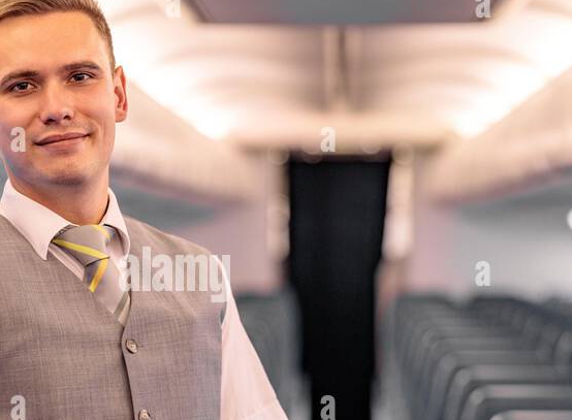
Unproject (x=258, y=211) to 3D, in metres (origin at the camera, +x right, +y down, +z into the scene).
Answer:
(-0.39, 0.02, 19.58)

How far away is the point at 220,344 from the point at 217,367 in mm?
51

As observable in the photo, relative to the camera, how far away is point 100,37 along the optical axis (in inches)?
85.3

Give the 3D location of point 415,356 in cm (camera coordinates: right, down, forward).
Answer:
(94, 107, 1002)

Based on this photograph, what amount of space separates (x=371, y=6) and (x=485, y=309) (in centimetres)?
883

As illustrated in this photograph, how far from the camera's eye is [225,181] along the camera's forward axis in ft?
49.2

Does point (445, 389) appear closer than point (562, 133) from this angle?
Yes

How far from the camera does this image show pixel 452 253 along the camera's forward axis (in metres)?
20.5

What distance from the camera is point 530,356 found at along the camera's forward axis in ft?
26.9

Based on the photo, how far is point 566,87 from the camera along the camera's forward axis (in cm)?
871

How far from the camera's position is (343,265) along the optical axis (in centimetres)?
1795

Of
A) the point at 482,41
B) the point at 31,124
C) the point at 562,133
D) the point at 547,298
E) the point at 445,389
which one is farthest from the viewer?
the point at 547,298

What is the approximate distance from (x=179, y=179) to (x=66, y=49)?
889cm

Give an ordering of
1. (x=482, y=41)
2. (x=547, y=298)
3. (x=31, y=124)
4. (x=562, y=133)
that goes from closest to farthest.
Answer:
1. (x=31, y=124)
2. (x=562, y=133)
3. (x=482, y=41)
4. (x=547, y=298)

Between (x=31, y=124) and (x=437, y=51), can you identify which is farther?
(x=437, y=51)

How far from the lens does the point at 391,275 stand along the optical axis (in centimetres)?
2069

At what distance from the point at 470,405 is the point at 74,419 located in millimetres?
3915

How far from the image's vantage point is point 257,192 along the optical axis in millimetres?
18769

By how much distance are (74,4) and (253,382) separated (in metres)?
0.71

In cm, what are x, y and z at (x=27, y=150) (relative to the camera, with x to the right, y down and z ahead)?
(-39, -9, 207)

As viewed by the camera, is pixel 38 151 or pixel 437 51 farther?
pixel 437 51

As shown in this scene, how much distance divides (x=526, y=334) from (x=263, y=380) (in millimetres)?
9746

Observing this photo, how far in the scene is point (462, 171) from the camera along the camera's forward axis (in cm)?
1558
